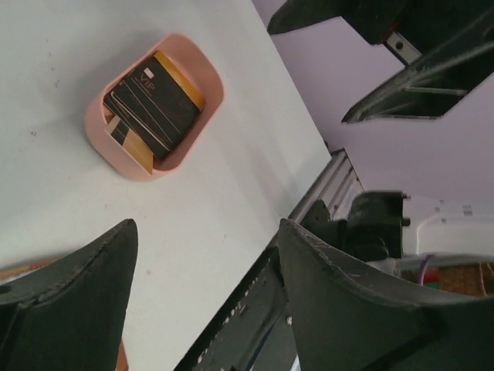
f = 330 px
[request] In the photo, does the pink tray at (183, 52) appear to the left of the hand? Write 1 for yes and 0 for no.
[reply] 1
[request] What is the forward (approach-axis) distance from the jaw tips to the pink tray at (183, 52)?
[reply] 30.8 cm
